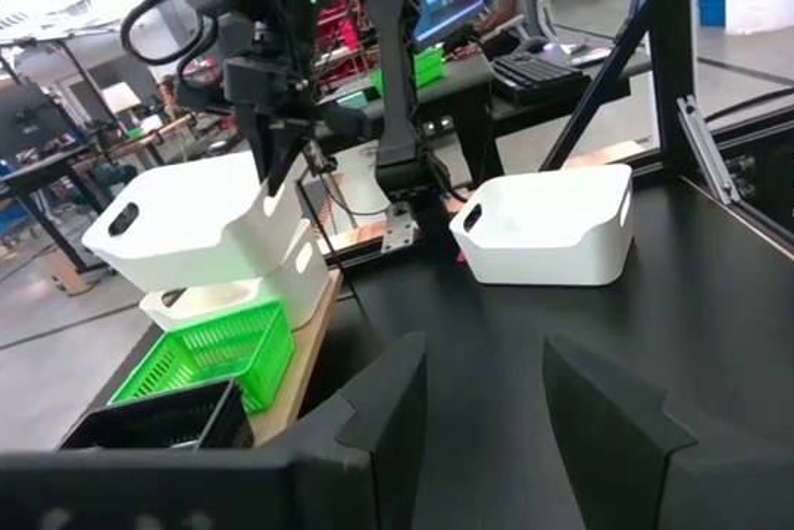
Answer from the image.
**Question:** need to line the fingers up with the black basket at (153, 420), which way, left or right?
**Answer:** The lateral correction needed for the black basket at (153, 420) is to the left.

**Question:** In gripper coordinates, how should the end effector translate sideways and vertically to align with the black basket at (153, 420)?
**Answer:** The alignment correction needed for the black basket at (153, 420) in the gripper's frame is 26.3 cm left and 20.8 cm down.

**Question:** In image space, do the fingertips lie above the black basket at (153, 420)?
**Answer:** Yes.

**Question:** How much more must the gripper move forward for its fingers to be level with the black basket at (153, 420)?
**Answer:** The forward distance from the fingertips along the tool axis to the black basket at (153, 420) is 24.3 cm.

